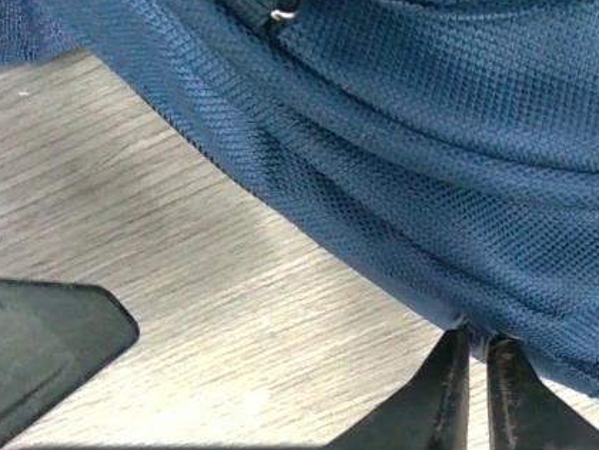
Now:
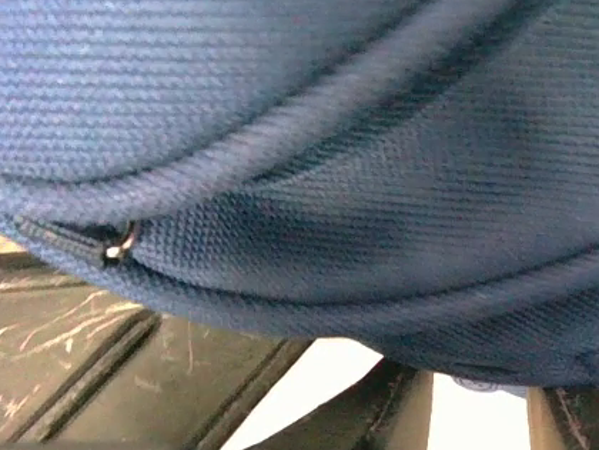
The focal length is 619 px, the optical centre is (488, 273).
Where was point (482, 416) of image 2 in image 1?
hidden
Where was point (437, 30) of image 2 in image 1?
out of view
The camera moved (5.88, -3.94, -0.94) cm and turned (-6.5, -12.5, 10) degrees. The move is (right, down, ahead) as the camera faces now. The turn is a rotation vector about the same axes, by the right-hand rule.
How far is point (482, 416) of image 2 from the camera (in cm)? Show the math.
Same point in image 1: hidden, so can't triangulate
Depth by eye: about 21.7 cm
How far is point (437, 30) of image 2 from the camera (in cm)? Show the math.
Same point in image 1: out of view, so can't triangulate
Depth by eye: about 7.3 cm
